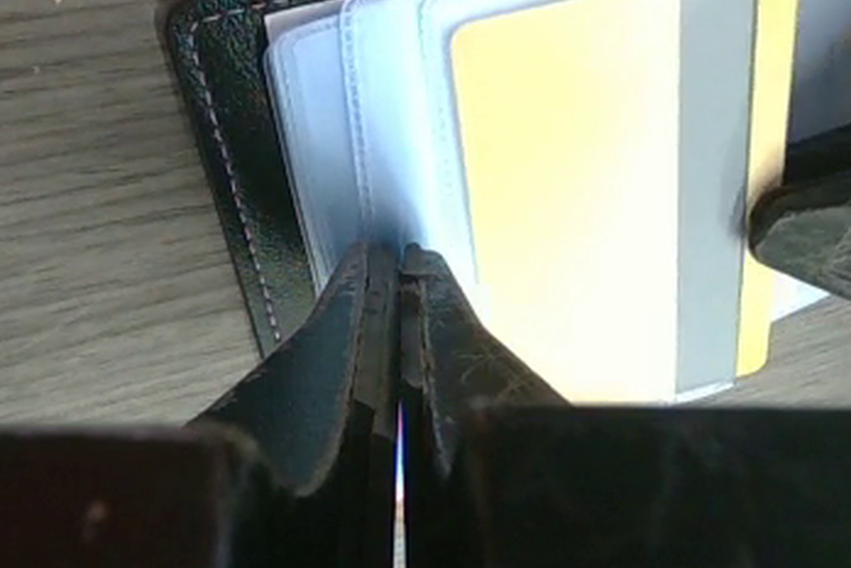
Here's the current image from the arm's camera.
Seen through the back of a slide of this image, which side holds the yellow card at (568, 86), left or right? left
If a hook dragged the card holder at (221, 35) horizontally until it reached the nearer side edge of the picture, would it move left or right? left
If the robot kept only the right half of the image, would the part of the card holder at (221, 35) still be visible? no
